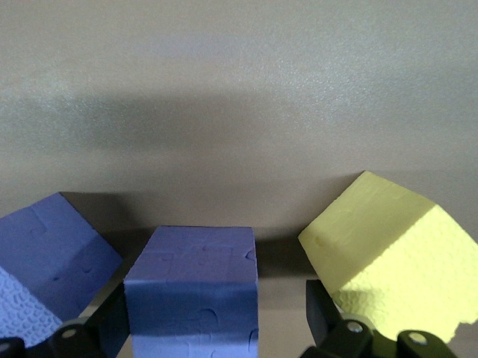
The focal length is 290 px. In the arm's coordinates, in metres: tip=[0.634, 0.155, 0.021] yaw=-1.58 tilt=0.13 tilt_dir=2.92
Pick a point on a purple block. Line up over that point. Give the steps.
Purple block: pixel (193, 294)
Spot straight below the gripper: (221, 285)
Gap right in the picture ≈ -0.009 m
Gap up in the picture ≈ 0.018 m (measured parallel to the ground, though from here the point appears below the landing spot)
Picture right, in the arm's axes = (cos(yaw), sin(yaw)) = (cos(-1.58), sin(-1.58)) = (-0.009, -1.000)
Picture up, in the arm's axes = (-sin(yaw), cos(yaw)) = (1.000, -0.009)
Move = gap right × picture right + gap up × picture up = -0.009 × (-0.009, -1.000) + 0.018 × (1.000, -0.009) = (0.018, 0.009) m
Goal = tip + move = (0.634, 0.155) + (0.018, 0.009) = (0.652, 0.164) m
Distance to move = √(0.018² + 0.009²) = 0.02012 m
Already lined up (within 0.02 m)? 0.02012 ≥ 0.02, so no
